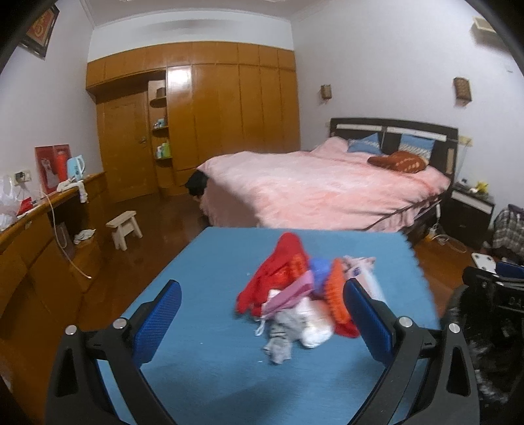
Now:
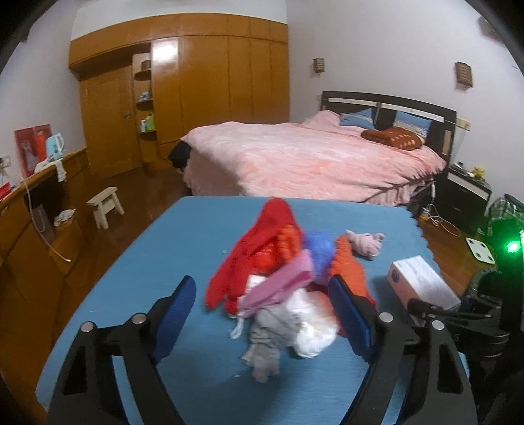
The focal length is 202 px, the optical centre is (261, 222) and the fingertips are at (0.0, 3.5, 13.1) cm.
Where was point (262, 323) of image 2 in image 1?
[279, 320]
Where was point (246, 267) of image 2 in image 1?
[268, 283]
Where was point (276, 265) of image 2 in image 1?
[288, 282]
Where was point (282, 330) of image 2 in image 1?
[293, 325]
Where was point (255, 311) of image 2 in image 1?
[274, 314]
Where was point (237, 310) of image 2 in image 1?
[261, 314]
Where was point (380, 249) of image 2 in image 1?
[371, 269]
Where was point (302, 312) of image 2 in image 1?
[307, 314]
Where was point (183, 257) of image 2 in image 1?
[214, 278]
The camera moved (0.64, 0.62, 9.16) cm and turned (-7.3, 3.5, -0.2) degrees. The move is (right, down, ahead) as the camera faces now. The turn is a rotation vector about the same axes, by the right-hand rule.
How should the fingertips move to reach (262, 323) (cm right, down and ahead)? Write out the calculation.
In image 1: (279, 320)
Lens distortion: too large to triangulate
Depth ~ 16.9 cm
Right of the camera ~ 0.1 cm
Down from the camera ~ 9.2 cm
From the fingertips = (right, down, depth) - fingertips = (0.1, 9.2, 16.9) - (0.0, 3.5, 13.1) = (0.1, 5.7, 3.8) cm
Between the fingers? no
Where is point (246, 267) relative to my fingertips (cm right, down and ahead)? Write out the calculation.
In image 1: (268, 283)
Lens distortion: too large to triangulate
Depth ~ 19.3 cm
Right of the camera = (x - centre x) * depth / focal length = (246 - 261) * 19.3 / 202 = -1.4 cm
Down from the camera = (y - centre y) * depth / focal length = (267 - 222) * 19.3 / 202 = 4.3 cm
From the fingertips = (right, down, depth) - fingertips = (-1.4, 4.3, 19.3) - (0.0, 3.5, 13.1) = (-1.4, 0.8, 6.2) cm
Between the fingers? no
